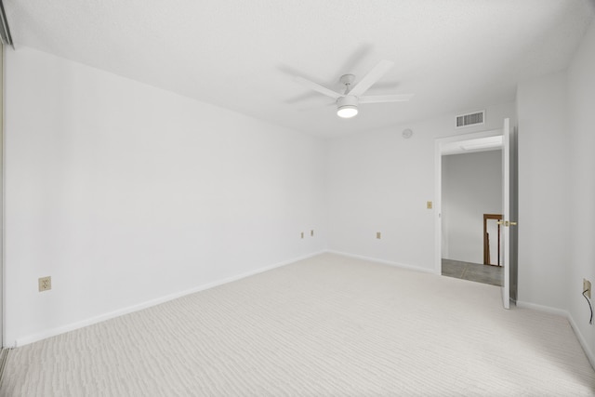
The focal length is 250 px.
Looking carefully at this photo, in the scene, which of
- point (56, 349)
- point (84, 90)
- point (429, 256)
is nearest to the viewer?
point (56, 349)

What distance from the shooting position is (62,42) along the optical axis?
202cm

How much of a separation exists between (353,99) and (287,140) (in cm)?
218

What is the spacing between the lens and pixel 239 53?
218cm

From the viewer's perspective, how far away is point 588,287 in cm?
190

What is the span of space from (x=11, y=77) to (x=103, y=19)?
39.9 inches

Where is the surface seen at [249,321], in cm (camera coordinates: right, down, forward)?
(-47, 120, 244)

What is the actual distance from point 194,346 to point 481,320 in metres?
2.66

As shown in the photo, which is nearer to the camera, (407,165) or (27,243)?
(27,243)

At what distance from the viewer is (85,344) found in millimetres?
2047

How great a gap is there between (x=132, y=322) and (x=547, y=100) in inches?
186

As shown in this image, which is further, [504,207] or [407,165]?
[407,165]

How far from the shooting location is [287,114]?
12.5 feet

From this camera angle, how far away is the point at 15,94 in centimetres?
203

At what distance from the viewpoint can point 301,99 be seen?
10.5 feet

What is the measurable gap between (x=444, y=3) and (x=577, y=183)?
1939 millimetres

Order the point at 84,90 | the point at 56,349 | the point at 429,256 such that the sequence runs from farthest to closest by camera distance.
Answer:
the point at 429,256 > the point at 84,90 > the point at 56,349

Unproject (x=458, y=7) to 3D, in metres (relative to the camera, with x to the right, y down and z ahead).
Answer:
(1.06, -1.25, 1.63)

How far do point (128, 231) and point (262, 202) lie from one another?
76.2 inches

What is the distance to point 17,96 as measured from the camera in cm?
204

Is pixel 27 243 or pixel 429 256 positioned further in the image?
pixel 429 256

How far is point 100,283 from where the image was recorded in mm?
2439

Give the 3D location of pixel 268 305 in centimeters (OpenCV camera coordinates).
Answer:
(-33, 120, 280)
